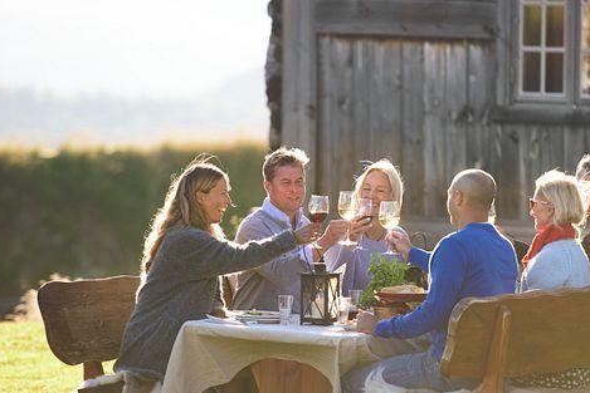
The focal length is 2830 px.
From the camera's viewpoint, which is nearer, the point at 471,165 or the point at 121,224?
the point at 471,165

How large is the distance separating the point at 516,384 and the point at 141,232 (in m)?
26.0

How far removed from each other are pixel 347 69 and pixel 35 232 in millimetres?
12694

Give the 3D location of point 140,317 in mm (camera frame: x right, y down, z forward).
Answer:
(-737, 576, 13494)

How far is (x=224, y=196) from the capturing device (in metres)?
13.5

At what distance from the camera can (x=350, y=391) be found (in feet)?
41.2

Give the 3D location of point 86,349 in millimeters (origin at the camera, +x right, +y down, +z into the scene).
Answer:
(-1057, 777, 14335)

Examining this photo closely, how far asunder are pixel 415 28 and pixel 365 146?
46.7 inches

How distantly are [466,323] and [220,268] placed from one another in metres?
1.98

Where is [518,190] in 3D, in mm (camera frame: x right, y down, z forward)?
(1895, -53, 23885)

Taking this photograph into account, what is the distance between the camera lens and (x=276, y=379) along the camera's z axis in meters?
13.0

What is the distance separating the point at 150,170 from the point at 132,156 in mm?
366

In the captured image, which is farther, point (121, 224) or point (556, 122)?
point (121, 224)

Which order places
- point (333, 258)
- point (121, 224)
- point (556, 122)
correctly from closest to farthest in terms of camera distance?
1. point (333, 258)
2. point (556, 122)
3. point (121, 224)

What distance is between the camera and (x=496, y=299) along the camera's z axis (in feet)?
38.4

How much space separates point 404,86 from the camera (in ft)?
79.9

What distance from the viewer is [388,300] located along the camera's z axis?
12.6m

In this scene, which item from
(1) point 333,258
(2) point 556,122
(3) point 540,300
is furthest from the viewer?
(2) point 556,122

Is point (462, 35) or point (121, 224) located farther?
point (121, 224)

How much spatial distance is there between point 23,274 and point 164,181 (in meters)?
4.75

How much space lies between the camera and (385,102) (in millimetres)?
24442

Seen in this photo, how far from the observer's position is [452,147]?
2419cm

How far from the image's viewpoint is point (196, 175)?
43.8ft
